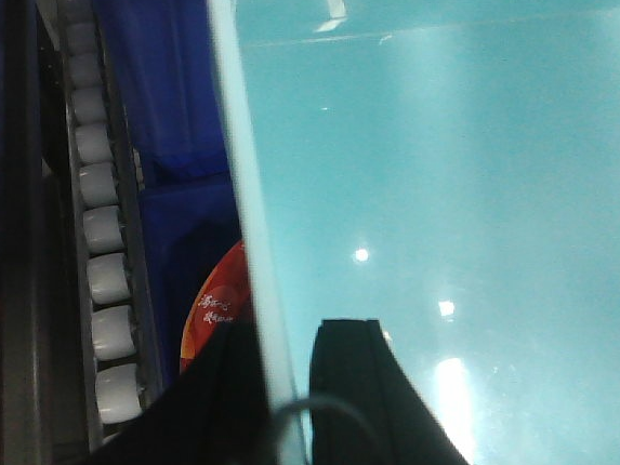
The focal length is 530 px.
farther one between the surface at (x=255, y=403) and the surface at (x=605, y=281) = surface at (x=605, y=281)
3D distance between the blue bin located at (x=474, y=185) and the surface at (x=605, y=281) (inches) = 2.4
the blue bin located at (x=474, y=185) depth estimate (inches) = 8.4
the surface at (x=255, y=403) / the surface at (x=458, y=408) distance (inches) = 5.1
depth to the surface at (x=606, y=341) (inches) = 8.2
